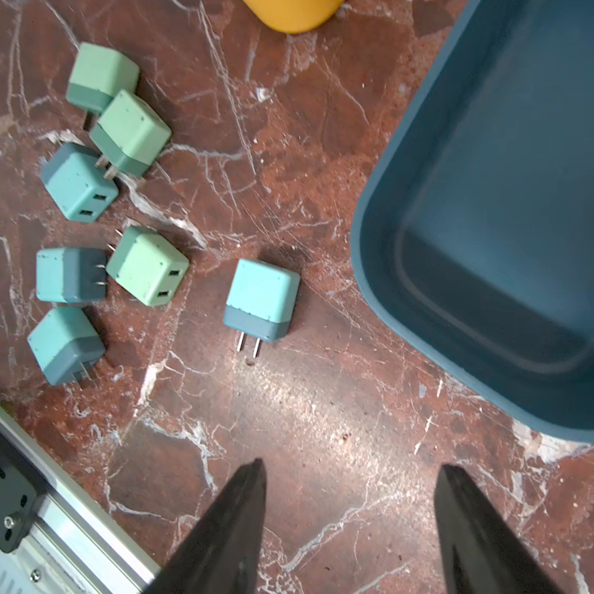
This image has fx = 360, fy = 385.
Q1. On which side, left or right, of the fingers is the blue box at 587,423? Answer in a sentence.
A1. Horizontally, the blue box at 587,423 is offset from the gripper to the right.

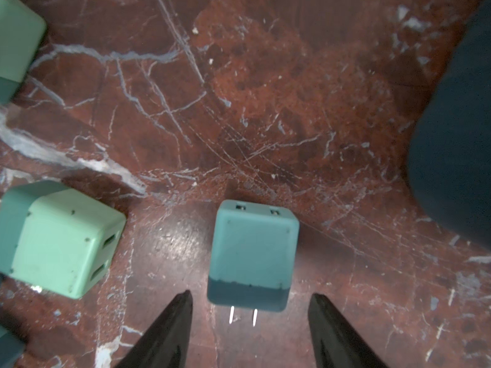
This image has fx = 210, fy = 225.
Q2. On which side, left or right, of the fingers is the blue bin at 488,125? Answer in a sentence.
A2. Horizontally, the blue bin at 488,125 is offset from the gripper to the right.

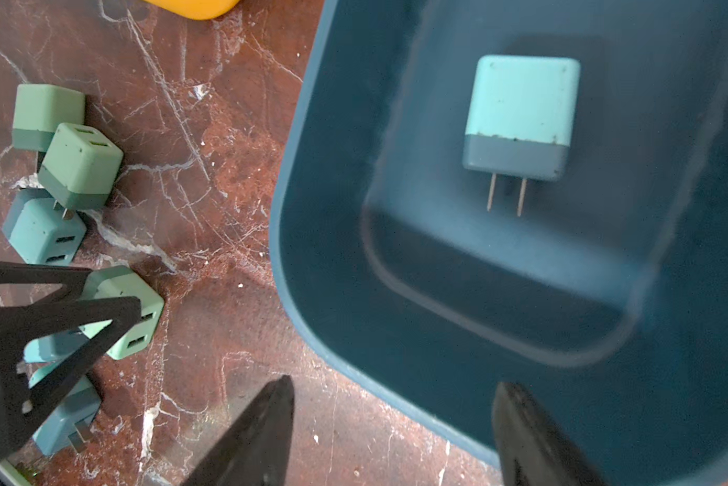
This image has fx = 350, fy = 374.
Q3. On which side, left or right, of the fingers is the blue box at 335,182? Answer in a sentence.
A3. Horizontally, the blue box at 335,182 is offset from the gripper to the left.

